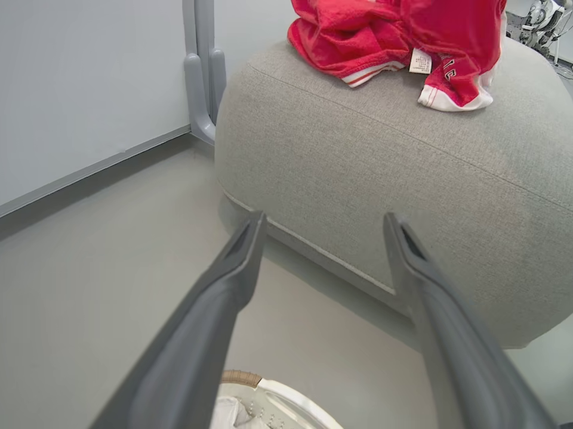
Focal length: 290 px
The surface at <104, 183> appears at a camera distance of 25.1 inches.
Depth-wise, of the surface at <4, 345> and the basket located at <242, 378>, the nearer is the basket located at <242, 378>.
Between the surface at <61, 148> and the seat located at <412, 161>, the one that lies farther from the camera is the surface at <61, 148>.
The surface at <280, 47> and the clothing located at <400, 36> differ in depth, and the closer of them is the clothing located at <400, 36>.
The depth of the surface at <493, 320> is 13.3 inches.
The camera is separated from the surface at <96, 233> by 21.7 inches.
The distance from the basket located at <242, 378> to the surface at <280, 47> is 16.3 inches.
The scene depth at the surface at <337, 155> is 13.5 inches.
